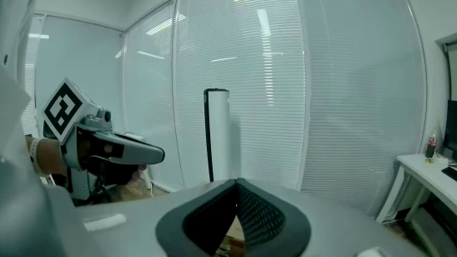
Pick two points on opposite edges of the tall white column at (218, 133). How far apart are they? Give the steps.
True size ≈ 14.3 cm
Edges: (206, 135), (230, 133)
Apparent size = √((230 - 206)² + (135 - 133)²) = 24 px
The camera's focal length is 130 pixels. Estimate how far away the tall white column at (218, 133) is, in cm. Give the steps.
Distance = focal length × true size / apparent size = 130 × 14.3 / 24 = 77.5 cm
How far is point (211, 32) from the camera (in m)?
0.944
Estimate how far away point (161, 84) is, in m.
1.193
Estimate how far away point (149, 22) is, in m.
1.166
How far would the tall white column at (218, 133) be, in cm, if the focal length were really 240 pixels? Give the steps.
Distance = focal length × true size / apparent size = 240 × 14.3 / 24 = 143.0 cm
